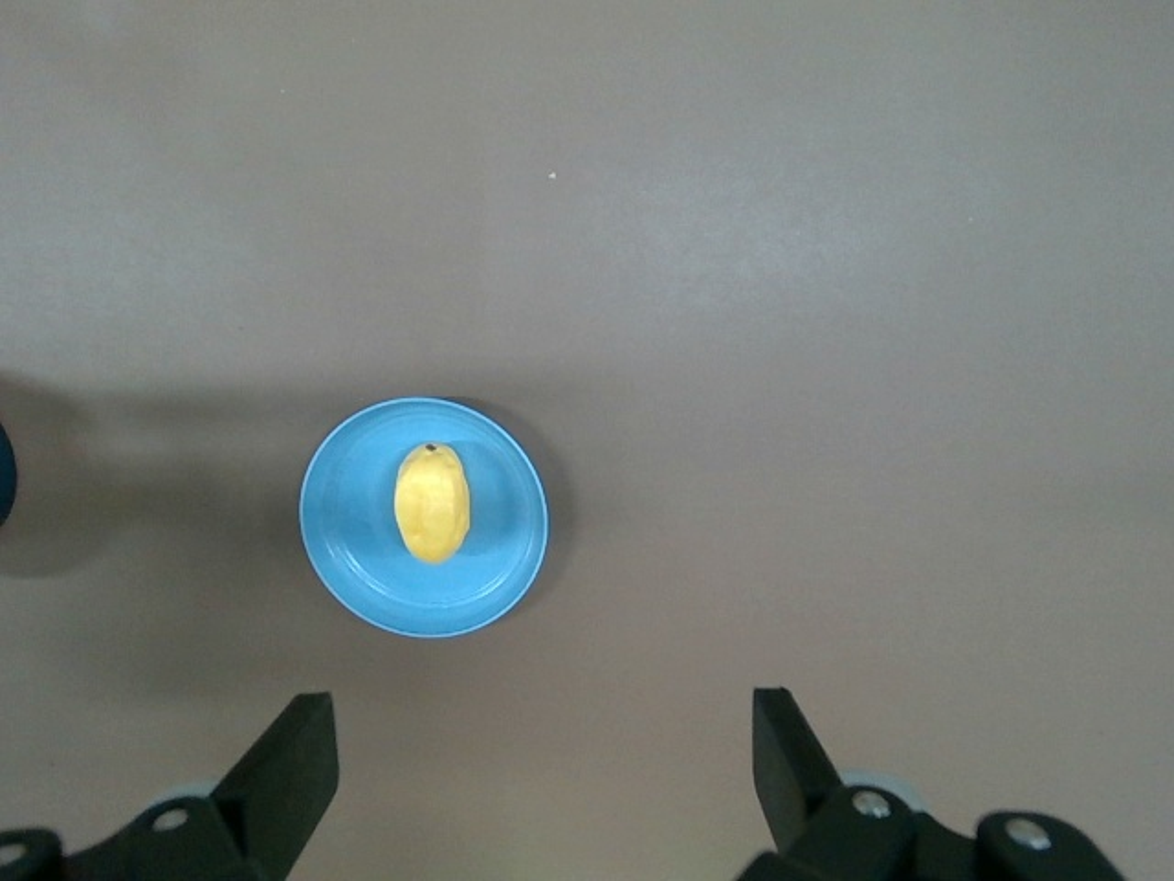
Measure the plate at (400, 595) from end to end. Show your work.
Actual span ≈ 19.6 cm
Edge pixels: (301, 517), (547, 517)
Span in the image = 547 − 301 = 246 px
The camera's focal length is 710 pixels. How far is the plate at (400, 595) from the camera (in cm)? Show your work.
Depth = focal length × actual span / span in the image = 710 × 19.6 / 246 = 56.6 cm
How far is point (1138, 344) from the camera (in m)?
0.54
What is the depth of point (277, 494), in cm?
58.3
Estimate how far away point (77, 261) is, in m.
0.55
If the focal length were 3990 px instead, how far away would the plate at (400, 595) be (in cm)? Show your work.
Depth = focal length × actual span / span in the image = 3990 × 19.6 / 246 = 317.9 cm
